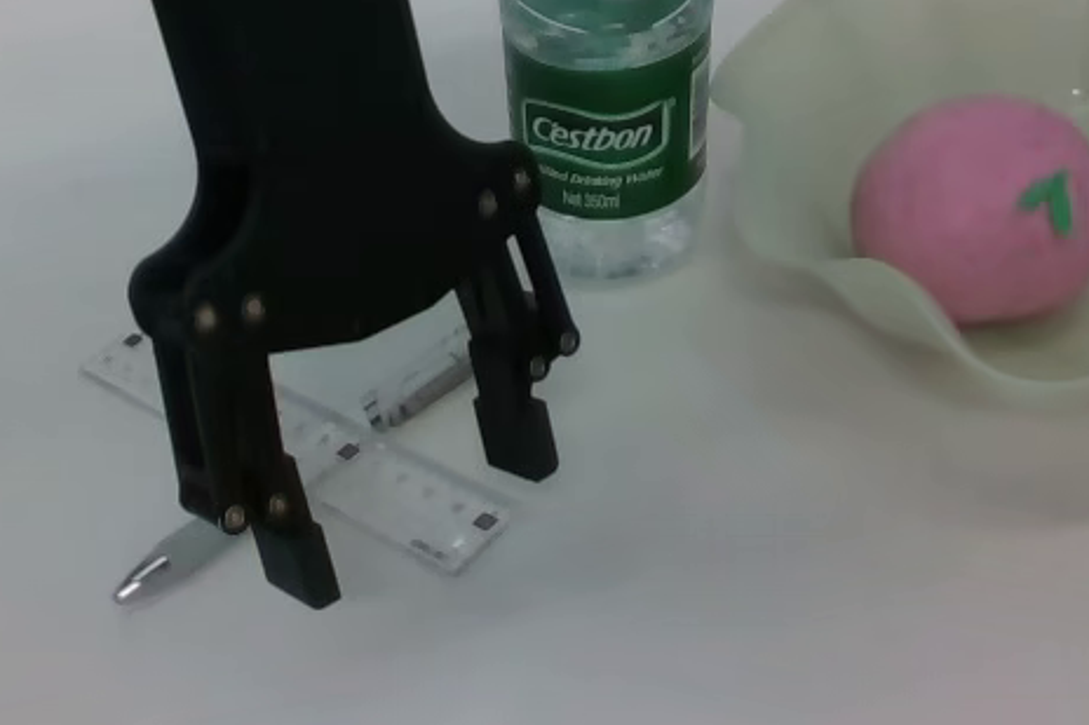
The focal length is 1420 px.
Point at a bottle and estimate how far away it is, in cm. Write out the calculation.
Location: (604, 10)
Edge pixels: (501, 16), (712, 16)
Size in the image = 712 − 501 = 211 px
Physical size ≈ 5.7 cm
Distance from the camera = focal length × physical size ÷ size in the image = 1420 × 5.7 ÷ 211 = 38.4 cm
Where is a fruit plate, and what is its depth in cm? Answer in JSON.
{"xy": [829, 174], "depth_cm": 43.0}
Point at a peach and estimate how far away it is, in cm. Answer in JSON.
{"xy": [977, 217], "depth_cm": 37.5}
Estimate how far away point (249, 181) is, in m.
0.27
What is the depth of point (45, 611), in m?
0.38
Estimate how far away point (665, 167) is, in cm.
41.2
